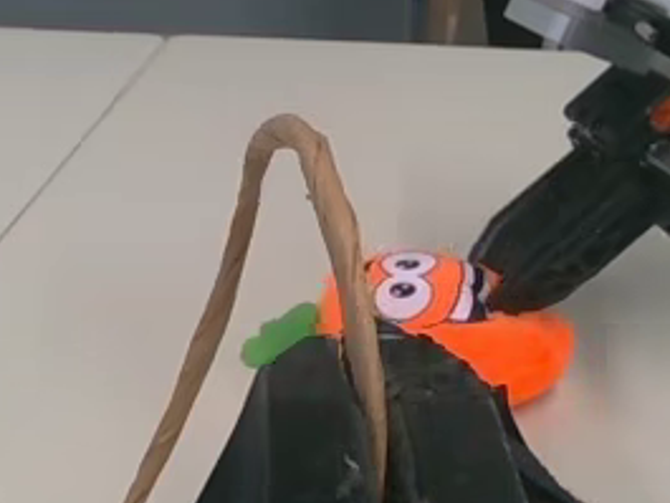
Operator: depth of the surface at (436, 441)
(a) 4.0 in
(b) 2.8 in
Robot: (b) 2.8 in
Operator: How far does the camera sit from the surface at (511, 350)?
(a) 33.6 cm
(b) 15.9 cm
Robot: (a) 33.6 cm
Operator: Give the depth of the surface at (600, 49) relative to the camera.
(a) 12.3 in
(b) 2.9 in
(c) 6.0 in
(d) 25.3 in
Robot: (a) 12.3 in
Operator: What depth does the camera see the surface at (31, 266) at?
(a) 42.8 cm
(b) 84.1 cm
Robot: (a) 42.8 cm
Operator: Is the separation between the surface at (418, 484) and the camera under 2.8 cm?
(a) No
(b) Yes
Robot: (a) No
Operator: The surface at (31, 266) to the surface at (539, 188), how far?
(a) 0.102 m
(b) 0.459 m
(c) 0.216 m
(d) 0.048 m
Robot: (c) 0.216 m
